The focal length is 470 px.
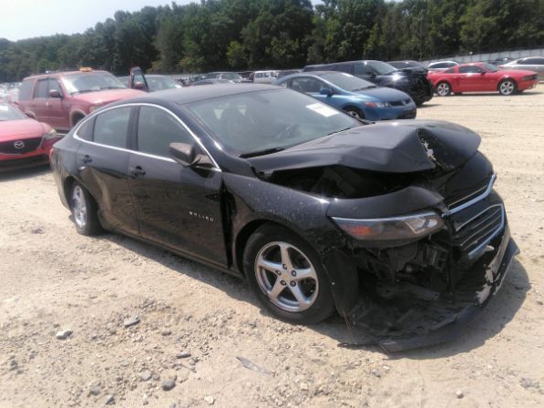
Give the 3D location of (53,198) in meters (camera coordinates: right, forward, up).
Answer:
(-3.38, 7.36, 0.09)

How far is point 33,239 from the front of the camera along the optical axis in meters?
5.55

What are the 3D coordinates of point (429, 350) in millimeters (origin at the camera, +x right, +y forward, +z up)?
(974, 2910, -903)

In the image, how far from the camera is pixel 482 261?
3185mm

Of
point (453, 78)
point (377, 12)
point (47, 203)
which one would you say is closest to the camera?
point (47, 203)

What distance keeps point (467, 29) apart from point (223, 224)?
6503 cm

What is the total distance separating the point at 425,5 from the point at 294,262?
77038 mm

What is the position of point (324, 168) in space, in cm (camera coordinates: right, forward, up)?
(34, 303, 23)

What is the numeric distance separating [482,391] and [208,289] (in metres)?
2.23

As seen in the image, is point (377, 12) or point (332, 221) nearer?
point (332, 221)

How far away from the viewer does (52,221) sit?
615 centimetres

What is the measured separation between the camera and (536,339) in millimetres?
2937

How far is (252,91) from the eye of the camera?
4434 mm

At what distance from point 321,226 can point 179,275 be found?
1872 millimetres

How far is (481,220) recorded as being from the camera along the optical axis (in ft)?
10.6

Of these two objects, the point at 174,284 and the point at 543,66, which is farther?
the point at 543,66

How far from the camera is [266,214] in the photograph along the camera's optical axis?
3153 millimetres

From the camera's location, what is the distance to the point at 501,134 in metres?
9.55

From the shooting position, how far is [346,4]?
6880 centimetres

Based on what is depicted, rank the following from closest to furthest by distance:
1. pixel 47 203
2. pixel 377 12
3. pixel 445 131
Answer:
1. pixel 445 131
2. pixel 47 203
3. pixel 377 12

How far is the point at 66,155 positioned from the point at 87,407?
11.1 feet

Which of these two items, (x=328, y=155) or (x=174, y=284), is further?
(x=174, y=284)

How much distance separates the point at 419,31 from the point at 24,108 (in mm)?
60859
